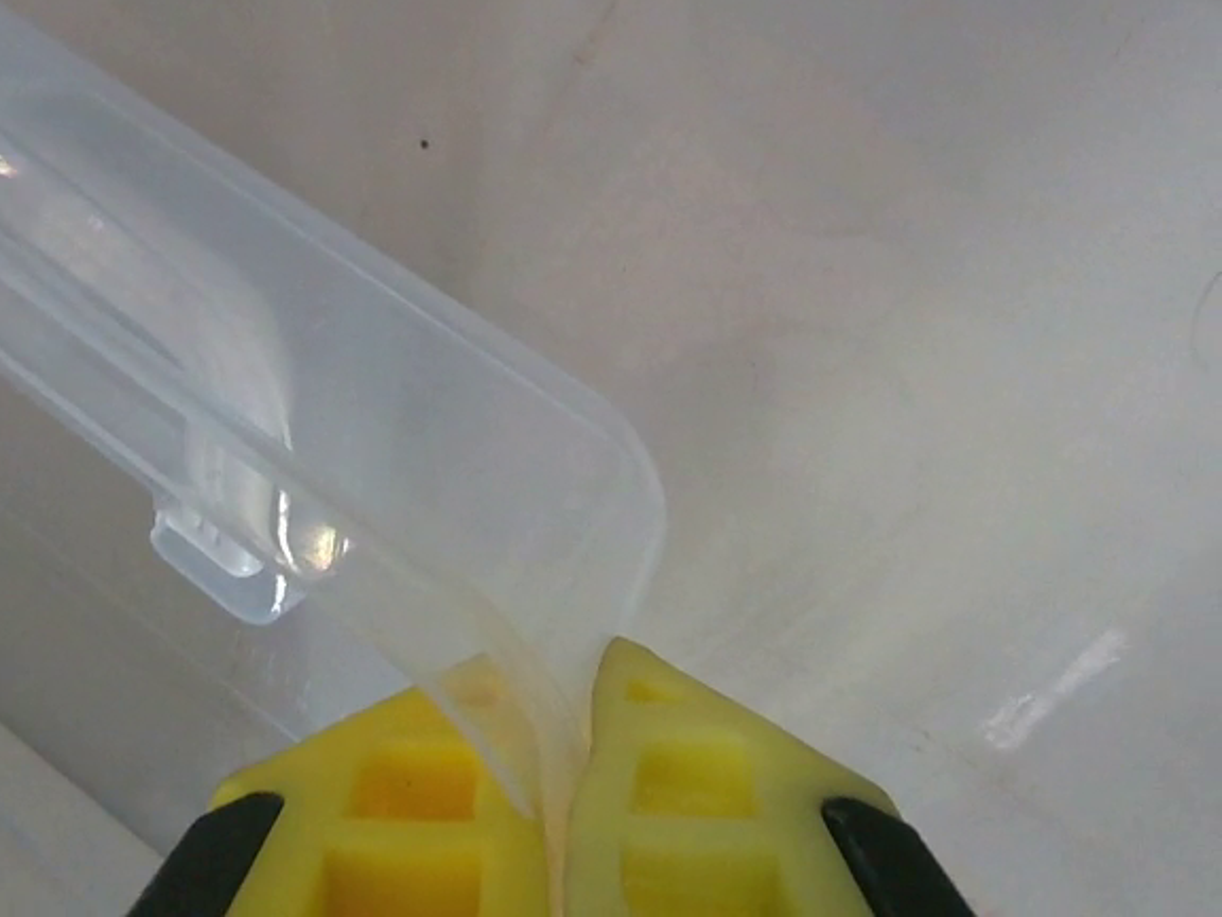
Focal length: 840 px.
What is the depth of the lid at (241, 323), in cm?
22.5
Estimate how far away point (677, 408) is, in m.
0.19
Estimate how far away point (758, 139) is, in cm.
18.9
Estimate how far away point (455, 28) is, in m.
0.20
